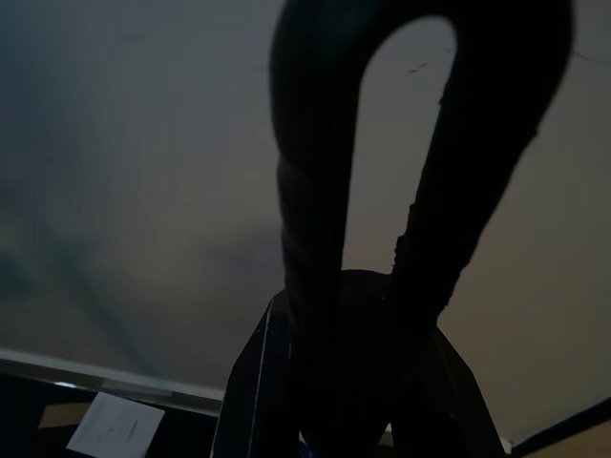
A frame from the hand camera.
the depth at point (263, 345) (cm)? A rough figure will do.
7 centimetres

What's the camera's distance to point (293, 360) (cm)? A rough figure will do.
7 centimetres

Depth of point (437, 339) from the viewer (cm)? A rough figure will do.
8 centimetres

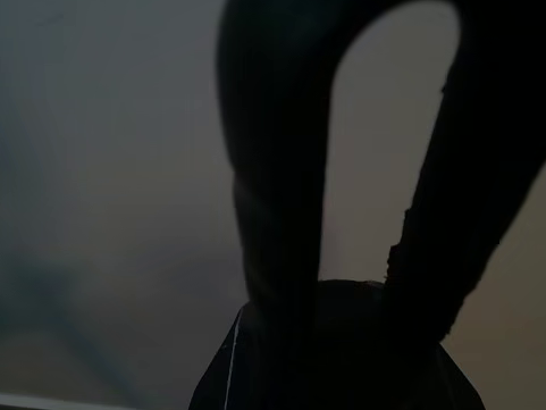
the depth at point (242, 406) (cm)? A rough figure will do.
7 centimetres

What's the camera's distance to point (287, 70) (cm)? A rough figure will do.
7 centimetres

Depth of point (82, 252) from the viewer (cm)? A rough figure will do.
40 centimetres

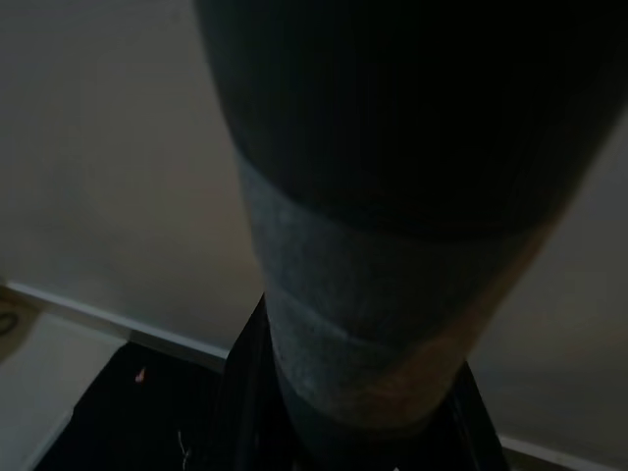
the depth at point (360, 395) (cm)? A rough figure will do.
6 centimetres

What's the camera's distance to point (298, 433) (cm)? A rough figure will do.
7 centimetres

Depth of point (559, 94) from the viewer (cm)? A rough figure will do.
4 centimetres

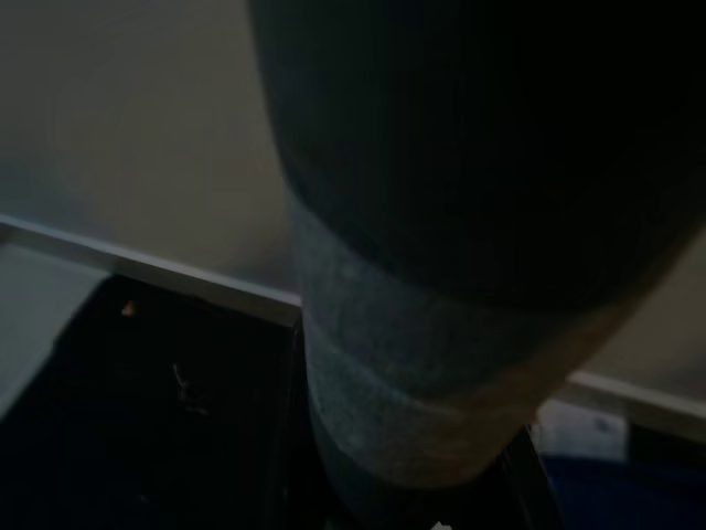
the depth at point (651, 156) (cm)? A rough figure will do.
4 centimetres

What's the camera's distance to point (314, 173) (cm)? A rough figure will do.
5 centimetres

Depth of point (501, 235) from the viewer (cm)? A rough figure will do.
5 centimetres

